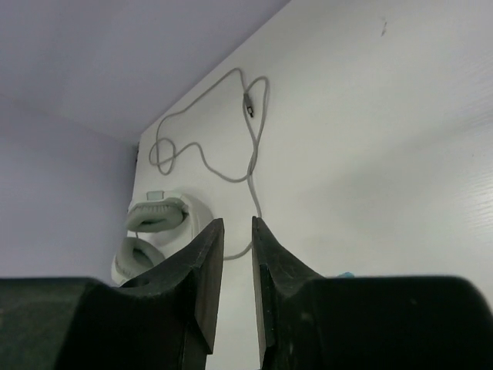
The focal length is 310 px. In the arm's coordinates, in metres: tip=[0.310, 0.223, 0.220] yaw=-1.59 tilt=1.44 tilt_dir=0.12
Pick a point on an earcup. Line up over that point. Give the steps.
Earcup: pixel (137, 256)
Going straight down, the gripper lands at: (405, 281)
Gap right in the image ~ -0.402 m
Gap up in the image ~ 0.098 m
Image right, in the arm's axes = (cos(yaw), sin(yaw)) = (cos(-1.59), sin(-1.59)) = (-0.019, -1.000)
Image up, in the arm's axes = (-sin(yaw), cos(yaw)) = (1.000, -0.019)
Move = gap right * image right + gap up * image up = -0.402 * (-0.019, -1.000) + 0.098 * (1.000, -0.019) = (0.106, 0.400) m
New position = tip + move = (0.310, 0.223) + (0.106, 0.400) = (0.416, 0.623) m
Length of the move = sqrt(0.106**2 + 0.400**2) = 0.414 m
Lined up already (within 0.02 m)? 0.414 >= 0.02, so no
